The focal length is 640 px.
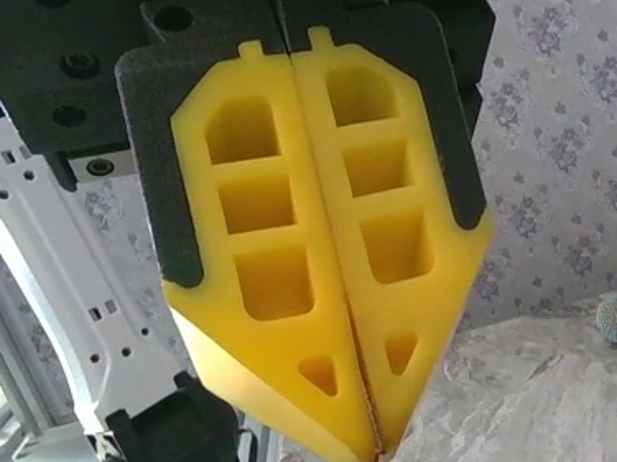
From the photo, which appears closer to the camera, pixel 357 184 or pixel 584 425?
pixel 357 184

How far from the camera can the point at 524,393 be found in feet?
1.83

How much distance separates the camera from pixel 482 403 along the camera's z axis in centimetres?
56.2

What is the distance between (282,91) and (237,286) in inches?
1.21

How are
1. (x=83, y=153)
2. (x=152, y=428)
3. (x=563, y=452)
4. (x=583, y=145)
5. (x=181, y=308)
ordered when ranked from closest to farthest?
1. (x=181, y=308)
2. (x=83, y=153)
3. (x=152, y=428)
4. (x=563, y=452)
5. (x=583, y=145)

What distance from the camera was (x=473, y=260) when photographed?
0.10 metres

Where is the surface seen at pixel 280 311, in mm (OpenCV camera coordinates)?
(-4, 13, 102)

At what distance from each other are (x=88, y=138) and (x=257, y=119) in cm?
5.4

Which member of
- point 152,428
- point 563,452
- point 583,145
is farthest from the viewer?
point 583,145

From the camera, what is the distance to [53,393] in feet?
2.56

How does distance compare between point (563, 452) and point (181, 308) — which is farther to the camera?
point (563, 452)

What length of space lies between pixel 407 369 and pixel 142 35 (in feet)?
0.24

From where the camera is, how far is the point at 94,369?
0.40m

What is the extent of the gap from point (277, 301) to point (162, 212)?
2.2 centimetres

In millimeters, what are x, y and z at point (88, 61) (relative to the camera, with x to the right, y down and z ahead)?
(-39, -30, 123)

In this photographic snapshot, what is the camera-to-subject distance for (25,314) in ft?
2.49

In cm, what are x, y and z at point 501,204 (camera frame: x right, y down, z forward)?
(22.0, -3.0, 71.8)

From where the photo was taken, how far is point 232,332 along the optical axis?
0.09 metres

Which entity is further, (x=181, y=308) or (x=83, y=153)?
(x=83, y=153)

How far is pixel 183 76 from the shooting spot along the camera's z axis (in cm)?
10.0

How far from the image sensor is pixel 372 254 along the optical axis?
0.330ft

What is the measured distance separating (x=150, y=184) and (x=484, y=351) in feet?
1.98

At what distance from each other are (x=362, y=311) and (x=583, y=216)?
0.70m
